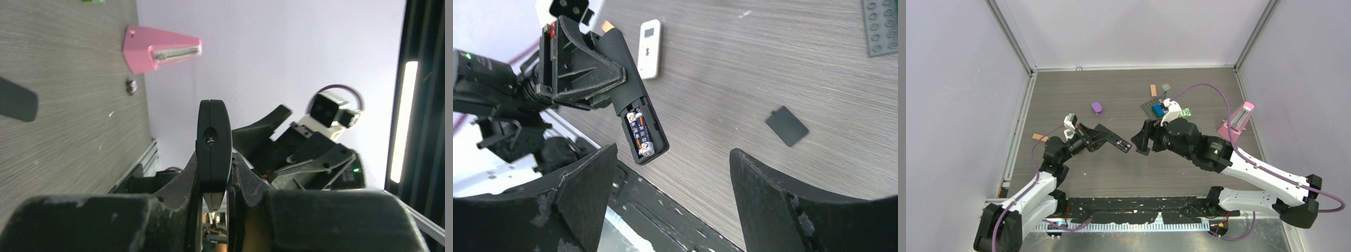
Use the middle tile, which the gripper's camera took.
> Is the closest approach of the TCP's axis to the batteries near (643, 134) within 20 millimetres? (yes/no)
No
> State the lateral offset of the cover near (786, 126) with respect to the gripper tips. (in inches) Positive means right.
+6.8
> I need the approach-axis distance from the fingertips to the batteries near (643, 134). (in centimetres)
4.3
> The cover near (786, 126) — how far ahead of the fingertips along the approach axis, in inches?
5.6
